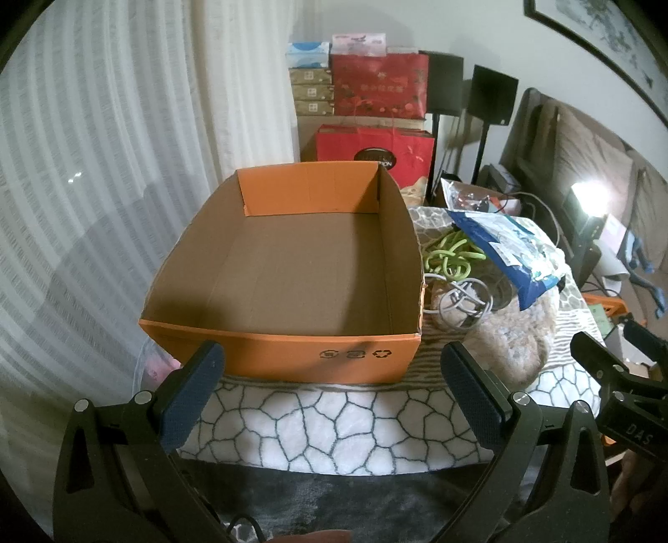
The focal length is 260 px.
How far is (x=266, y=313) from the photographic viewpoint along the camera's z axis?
0.972 ft

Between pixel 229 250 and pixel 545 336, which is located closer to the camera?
pixel 545 336

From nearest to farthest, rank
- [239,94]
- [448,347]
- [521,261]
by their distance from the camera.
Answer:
[448,347]
[521,261]
[239,94]

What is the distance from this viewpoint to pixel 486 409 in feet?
0.206

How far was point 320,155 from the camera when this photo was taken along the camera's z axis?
2.204 feet

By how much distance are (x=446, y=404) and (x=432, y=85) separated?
85.0cm

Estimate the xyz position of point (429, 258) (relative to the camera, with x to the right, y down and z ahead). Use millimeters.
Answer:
(116, -10, 290)

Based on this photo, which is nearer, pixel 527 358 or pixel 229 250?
pixel 527 358

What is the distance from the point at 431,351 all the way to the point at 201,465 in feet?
0.871

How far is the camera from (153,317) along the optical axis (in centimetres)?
20.1

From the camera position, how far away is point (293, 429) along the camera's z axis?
0.200 meters

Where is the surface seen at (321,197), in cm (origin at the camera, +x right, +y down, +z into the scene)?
(-1.7, -11.5, 41.3)

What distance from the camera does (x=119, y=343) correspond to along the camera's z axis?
35.0 centimetres

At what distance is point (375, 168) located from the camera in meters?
0.373

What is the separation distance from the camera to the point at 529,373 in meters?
0.179

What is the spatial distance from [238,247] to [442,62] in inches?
31.39

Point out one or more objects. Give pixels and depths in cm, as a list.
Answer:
- open orange cardboard box (292, 272): 34.1 cm
- patterned blanket (334, 422): 20.5 cm

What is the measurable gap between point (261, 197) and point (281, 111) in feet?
0.769
